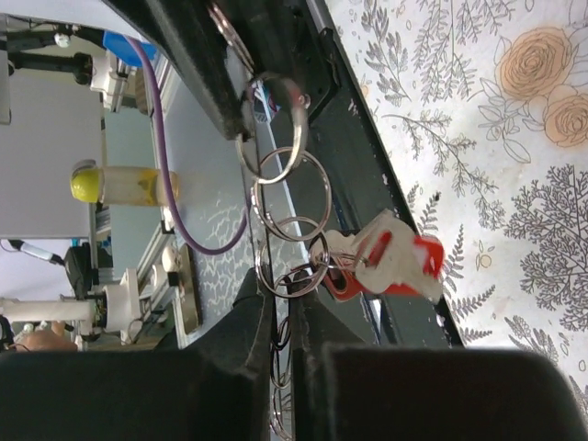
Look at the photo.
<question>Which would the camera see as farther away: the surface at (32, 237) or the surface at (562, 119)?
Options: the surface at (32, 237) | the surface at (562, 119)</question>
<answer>the surface at (32, 237)</answer>
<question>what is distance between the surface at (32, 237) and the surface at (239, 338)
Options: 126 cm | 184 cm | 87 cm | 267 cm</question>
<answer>267 cm</answer>
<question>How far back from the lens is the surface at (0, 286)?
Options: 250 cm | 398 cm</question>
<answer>250 cm</answer>
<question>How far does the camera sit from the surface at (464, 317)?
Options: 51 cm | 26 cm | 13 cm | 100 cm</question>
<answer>26 cm</answer>
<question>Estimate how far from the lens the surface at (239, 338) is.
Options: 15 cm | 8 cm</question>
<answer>8 cm</answer>
